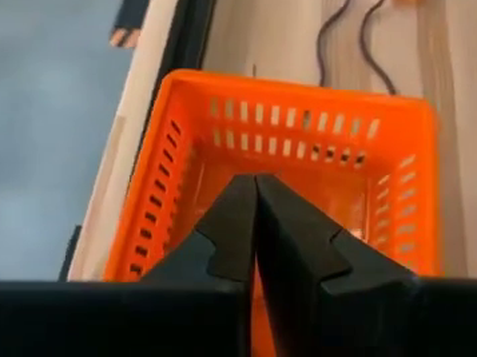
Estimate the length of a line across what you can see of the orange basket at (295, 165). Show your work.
True size ≈ 11.5 cm
Edge pixels: (132, 175), (437, 171)
Size in pixels = √((437 − 132)² + (175 − 171)²) = 305 px
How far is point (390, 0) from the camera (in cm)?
26.5
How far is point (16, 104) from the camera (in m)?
1.291
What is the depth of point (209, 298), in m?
0.035
